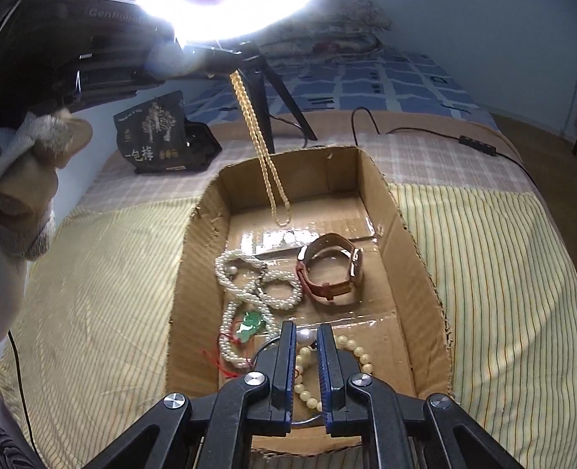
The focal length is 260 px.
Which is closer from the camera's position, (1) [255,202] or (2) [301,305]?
(2) [301,305]

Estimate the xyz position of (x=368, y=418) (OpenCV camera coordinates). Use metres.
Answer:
(0.021, 0.049, 0.054)

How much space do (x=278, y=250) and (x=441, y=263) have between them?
16.3 centimetres

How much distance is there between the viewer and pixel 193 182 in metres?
0.404

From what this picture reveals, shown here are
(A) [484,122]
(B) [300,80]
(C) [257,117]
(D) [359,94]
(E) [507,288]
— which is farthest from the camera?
(B) [300,80]

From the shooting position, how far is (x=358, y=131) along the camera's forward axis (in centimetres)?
40.9

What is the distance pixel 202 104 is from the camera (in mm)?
805

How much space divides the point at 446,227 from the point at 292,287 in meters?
0.176

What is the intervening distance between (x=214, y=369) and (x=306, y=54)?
3.626 ft

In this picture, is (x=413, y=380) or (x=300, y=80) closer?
(x=413, y=380)

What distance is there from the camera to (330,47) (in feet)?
2.730

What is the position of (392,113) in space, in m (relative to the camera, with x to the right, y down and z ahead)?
(0.202, -0.248, 0.449)

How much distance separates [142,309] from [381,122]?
0.474 m

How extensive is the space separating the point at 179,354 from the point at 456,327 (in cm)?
21.9

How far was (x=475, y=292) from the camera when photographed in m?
0.187

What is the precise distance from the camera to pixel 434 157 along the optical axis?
33.0cm

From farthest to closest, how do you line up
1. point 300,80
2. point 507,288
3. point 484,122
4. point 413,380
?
point 300,80 > point 484,122 > point 507,288 > point 413,380

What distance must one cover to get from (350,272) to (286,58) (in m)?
1.044

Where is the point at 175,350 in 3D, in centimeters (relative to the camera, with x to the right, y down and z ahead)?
(-7.9, 7.8, 15.3)

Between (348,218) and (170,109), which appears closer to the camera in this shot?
(348,218)

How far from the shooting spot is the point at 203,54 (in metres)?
0.123

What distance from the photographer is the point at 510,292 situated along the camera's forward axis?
0.174 meters

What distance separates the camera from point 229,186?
11.43 inches
